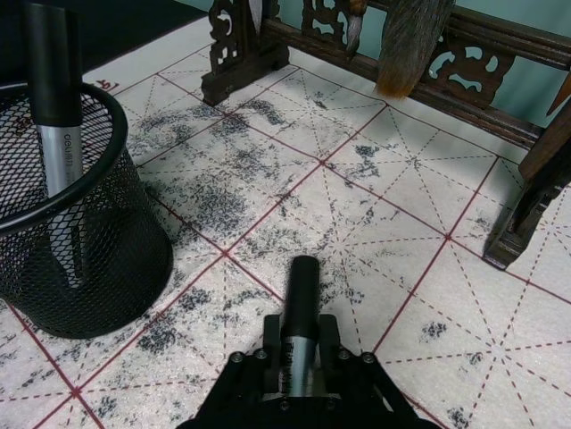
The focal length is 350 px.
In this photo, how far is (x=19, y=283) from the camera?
135 millimetres

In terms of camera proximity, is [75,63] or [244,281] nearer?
[75,63]

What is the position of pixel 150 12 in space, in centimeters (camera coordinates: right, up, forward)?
(-15.6, 23.7, 40.9)

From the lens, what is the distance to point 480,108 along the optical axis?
205 mm

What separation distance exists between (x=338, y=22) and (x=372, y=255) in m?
0.156

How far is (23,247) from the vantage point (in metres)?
0.123

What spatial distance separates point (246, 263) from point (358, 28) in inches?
6.27

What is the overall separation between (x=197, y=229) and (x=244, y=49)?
16.6 cm

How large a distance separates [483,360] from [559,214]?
0.406 feet

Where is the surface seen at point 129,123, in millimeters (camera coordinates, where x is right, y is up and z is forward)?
(-125, 74, 284)

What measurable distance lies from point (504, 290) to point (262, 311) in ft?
0.446

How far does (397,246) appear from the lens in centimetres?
21.4

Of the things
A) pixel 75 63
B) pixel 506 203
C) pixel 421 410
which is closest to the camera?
pixel 75 63

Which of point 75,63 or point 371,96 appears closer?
point 75,63

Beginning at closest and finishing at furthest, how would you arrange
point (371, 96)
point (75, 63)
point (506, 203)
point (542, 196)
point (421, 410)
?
point (75, 63) < point (421, 410) < point (542, 196) < point (506, 203) < point (371, 96)

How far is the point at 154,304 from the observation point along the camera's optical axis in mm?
190

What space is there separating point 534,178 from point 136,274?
22.4 cm

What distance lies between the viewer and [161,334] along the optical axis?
18.0 centimetres

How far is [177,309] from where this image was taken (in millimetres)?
189

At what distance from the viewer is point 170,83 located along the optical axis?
32.0 cm

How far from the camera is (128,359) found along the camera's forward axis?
0.565 ft

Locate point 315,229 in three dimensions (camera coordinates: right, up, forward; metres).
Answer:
(0.020, -0.009, 0.221)

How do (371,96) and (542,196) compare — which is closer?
(542,196)
